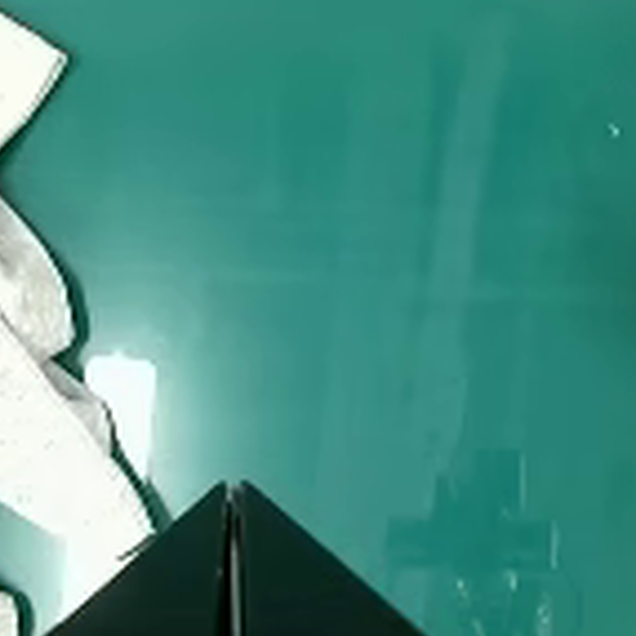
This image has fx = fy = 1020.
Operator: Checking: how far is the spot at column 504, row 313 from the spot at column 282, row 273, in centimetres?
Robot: Approximately 10.8 cm
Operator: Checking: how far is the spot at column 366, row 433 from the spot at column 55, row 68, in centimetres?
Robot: Approximately 25.2 cm
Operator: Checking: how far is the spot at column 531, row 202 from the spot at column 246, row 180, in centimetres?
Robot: Approximately 14.0 cm
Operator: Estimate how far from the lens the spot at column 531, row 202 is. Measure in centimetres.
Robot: Approximately 51.4 cm
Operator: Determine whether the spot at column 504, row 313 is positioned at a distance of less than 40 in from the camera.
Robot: Yes
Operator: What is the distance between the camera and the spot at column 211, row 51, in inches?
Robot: Approximately 21.3 in
